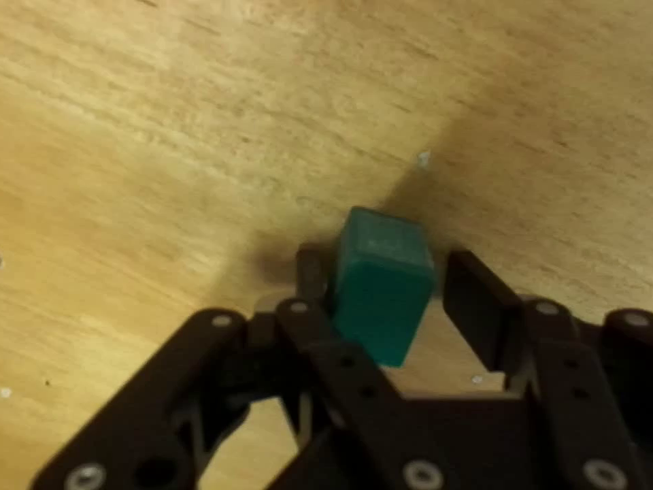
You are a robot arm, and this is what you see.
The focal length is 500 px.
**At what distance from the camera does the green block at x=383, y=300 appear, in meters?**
0.147 meters

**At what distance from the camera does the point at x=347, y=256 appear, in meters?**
0.149 meters

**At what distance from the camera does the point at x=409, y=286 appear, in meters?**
0.145 meters

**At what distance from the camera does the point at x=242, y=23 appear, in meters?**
0.144 meters

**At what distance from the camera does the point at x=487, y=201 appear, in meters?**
0.164 meters

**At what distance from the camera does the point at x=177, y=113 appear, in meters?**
0.157 meters

